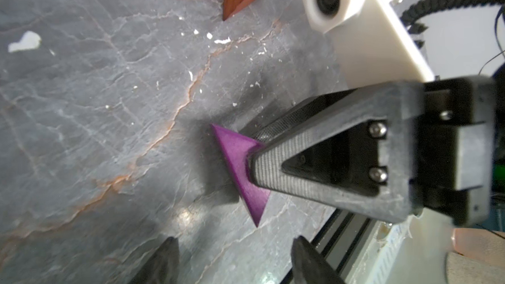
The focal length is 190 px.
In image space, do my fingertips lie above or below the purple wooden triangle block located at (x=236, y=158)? below
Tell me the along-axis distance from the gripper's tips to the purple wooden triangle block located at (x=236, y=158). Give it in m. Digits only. 0.018
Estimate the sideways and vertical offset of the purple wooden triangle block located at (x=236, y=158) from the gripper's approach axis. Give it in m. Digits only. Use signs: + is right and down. (0.001, -0.036)
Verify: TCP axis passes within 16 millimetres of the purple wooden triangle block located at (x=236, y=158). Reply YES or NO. NO
